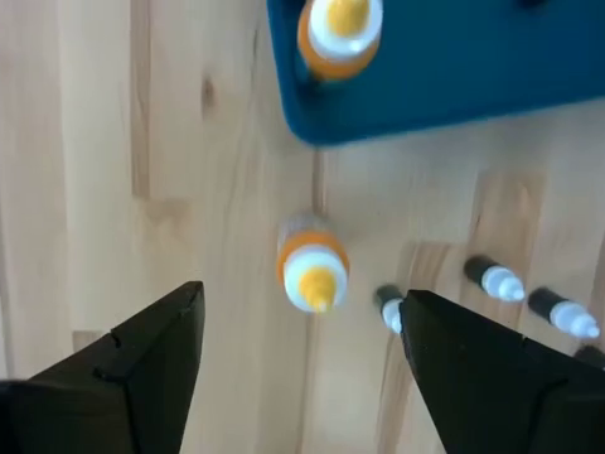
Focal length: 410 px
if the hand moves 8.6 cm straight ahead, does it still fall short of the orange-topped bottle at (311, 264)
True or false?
false
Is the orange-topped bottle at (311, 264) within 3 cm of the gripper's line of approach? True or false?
true
